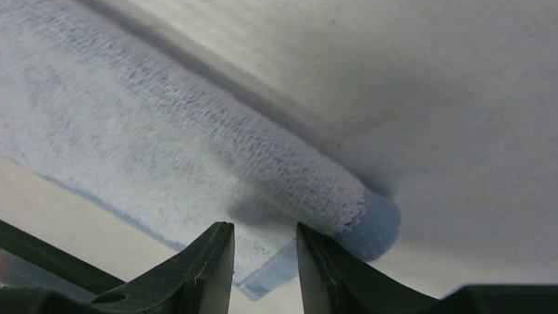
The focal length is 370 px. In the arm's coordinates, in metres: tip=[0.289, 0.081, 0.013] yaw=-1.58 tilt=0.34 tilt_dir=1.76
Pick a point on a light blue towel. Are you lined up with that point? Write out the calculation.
Light blue towel: pixel (84, 104)
Spot straight below the gripper: (260, 221)
Offset right in the picture ≈ -0.071 m
Offset up in the picture ≈ 0.039 m
Picture right, in the arm's axes = (cos(yaw), sin(yaw)) = (cos(-1.58), sin(-1.58)) = (-0.009, -1.000)
Picture up, in the arm's axes = (-sin(yaw), cos(yaw)) = (1.000, -0.009)
Move = offset right · picture right + offset up · picture up = -0.071 · (-0.009, -1.000) + 0.039 · (1.000, -0.009) = (0.040, 0.071) m
New position = tip + move = (0.289, 0.081) + (0.040, 0.071) = (0.329, 0.152) m
Length of the move = √(0.040² + 0.071²) = 0.081 m
Lined up (within 0.02 m)? 0.081 ≥ 0.02, so no
